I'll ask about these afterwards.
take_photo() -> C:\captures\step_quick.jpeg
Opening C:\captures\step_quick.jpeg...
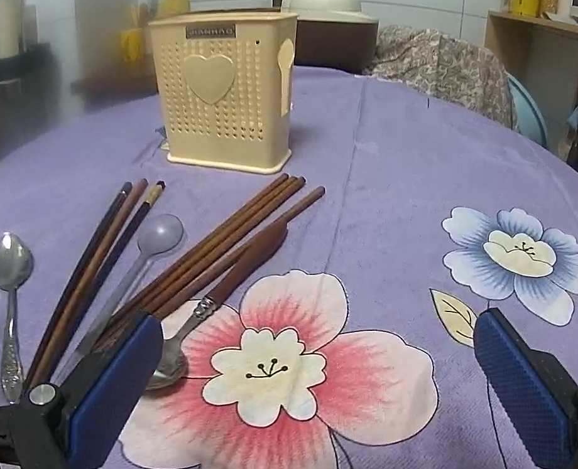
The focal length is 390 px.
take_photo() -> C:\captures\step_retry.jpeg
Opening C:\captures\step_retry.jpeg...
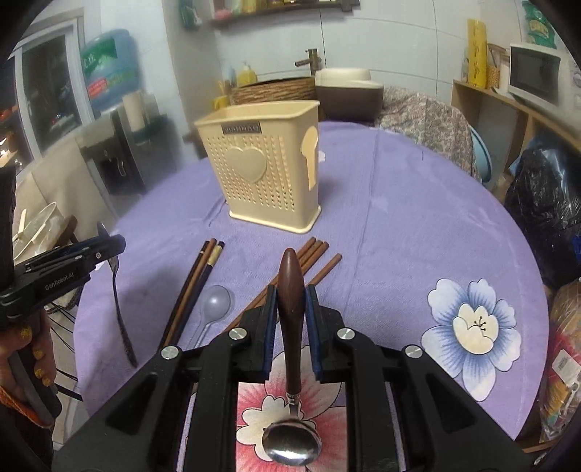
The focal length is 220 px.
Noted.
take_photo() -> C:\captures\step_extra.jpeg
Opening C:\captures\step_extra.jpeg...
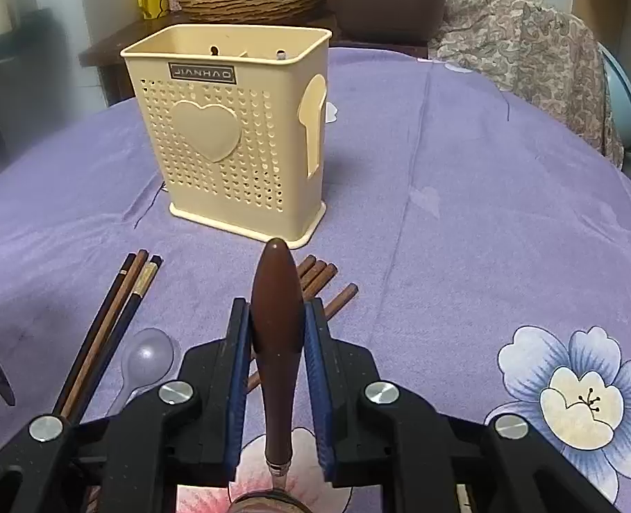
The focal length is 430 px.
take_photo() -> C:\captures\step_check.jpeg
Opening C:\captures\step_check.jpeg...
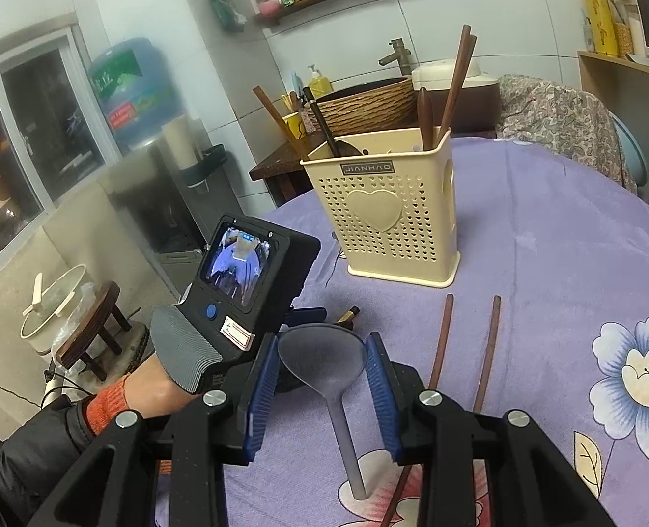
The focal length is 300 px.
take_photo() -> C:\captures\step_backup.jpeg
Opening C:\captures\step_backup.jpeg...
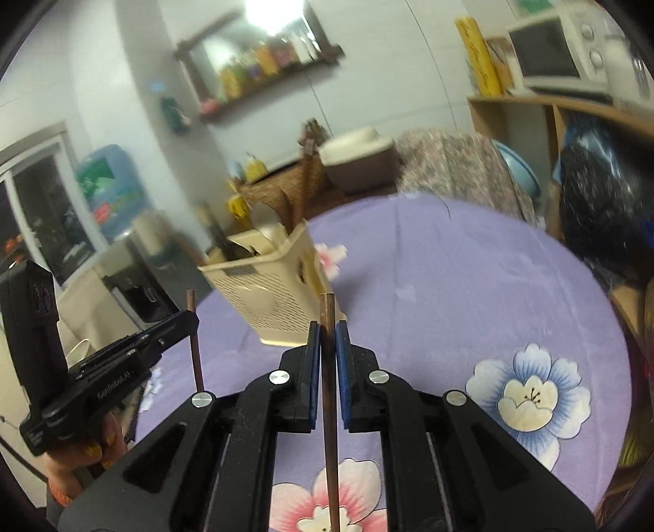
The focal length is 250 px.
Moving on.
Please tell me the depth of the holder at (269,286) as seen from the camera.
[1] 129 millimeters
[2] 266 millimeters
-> 2
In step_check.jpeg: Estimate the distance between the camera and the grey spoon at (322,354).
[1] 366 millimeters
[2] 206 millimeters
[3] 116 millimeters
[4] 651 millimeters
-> 3
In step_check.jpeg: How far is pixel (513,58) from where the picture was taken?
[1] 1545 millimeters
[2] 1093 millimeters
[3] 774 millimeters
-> 3
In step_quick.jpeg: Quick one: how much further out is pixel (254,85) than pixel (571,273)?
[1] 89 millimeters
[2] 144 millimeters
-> 1
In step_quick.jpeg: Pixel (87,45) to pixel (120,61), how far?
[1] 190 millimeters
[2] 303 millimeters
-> 1
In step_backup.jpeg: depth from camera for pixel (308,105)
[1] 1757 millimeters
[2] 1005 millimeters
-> 2
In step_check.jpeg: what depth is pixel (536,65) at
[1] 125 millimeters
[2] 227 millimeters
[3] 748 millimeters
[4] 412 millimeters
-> 3
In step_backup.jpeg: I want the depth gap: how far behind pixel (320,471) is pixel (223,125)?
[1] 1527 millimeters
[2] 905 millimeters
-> 2
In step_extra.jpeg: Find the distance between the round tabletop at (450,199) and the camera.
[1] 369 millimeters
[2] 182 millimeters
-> 1
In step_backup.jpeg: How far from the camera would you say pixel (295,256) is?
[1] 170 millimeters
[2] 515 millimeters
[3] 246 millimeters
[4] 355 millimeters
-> 3
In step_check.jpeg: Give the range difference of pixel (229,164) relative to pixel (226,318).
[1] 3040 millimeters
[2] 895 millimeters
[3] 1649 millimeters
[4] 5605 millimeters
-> 2
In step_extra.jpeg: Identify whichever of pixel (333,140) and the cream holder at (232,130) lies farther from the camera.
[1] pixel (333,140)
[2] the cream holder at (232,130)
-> 1
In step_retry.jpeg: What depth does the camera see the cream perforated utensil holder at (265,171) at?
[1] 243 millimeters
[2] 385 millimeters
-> 1
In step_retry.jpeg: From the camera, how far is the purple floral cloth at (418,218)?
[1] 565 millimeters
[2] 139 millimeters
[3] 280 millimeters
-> 3
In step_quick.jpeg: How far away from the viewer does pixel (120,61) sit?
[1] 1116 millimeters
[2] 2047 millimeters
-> 1
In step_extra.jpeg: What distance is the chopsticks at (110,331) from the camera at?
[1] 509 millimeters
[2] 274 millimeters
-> 2
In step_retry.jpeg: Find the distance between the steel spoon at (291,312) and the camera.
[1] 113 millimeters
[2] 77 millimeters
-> 1
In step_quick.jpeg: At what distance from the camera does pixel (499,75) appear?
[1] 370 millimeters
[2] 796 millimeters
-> 2
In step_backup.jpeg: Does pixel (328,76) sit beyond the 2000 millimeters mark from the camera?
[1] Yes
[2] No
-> 2
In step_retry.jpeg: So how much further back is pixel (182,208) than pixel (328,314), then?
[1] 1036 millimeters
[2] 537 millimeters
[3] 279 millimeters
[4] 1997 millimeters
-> 3
